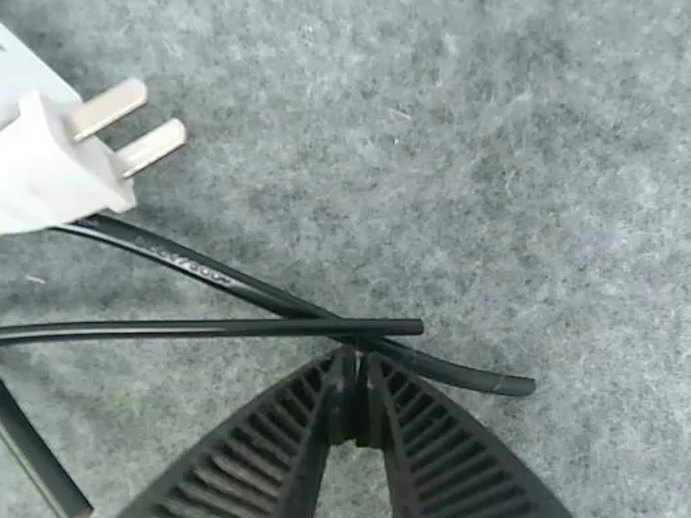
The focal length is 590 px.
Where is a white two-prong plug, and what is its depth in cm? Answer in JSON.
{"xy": [40, 174], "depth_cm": 10.1}
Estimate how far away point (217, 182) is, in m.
0.135
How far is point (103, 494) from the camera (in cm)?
12.7
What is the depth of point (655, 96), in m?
0.151
